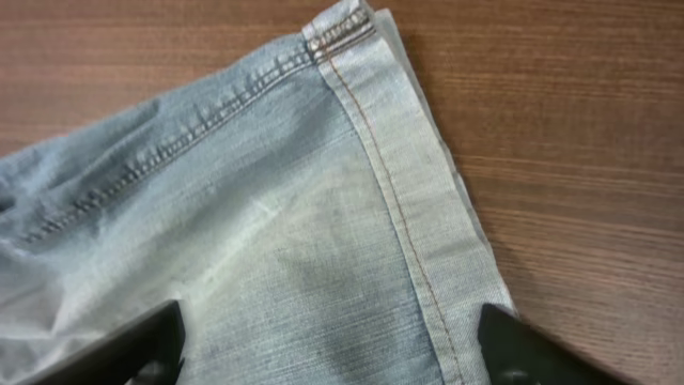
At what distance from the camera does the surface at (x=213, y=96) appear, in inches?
7.7 inches
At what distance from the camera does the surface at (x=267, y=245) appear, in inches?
7.1 inches
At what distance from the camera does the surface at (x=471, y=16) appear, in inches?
7.2 inches
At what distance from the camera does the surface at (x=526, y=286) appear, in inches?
6.4 inches
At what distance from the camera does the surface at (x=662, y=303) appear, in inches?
6.0 inches
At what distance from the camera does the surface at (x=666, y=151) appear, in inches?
6.3 inches
